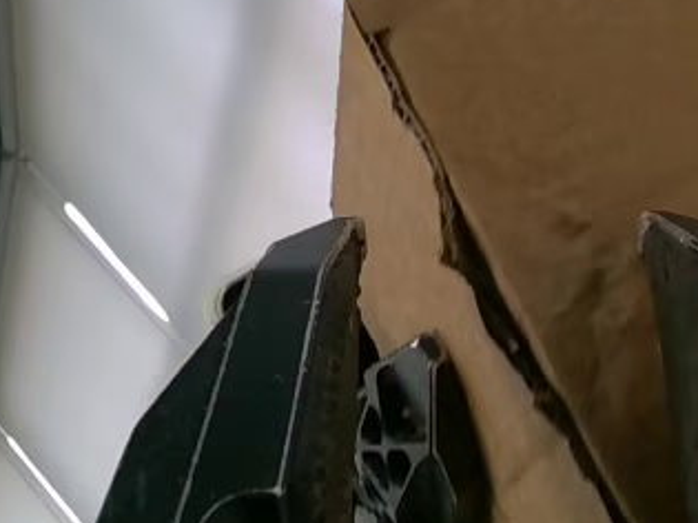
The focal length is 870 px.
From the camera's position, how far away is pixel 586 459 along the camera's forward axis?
0.313ft

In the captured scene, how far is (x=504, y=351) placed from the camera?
111mm

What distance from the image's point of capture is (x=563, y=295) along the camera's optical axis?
0.103 m

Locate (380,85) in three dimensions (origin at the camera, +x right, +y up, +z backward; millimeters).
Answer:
(4, 25, -121)

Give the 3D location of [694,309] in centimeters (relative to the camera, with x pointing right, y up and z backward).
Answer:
(3.3, -0.5, -8.0)

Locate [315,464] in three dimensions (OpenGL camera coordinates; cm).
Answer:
(-0.2, -1.5, -6.8)

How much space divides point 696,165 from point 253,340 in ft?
0.209

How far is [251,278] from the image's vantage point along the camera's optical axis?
0.266 feet

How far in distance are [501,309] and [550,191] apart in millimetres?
16

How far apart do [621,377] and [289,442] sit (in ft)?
0.154

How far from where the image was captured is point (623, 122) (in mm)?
110

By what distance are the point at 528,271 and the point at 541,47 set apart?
3.4 centimetres

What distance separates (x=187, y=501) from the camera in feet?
0.208

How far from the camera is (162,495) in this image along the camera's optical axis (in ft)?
0.211

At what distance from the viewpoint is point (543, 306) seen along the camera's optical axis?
103mm

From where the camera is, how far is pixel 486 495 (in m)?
0.136

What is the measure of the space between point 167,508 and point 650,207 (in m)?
0.072
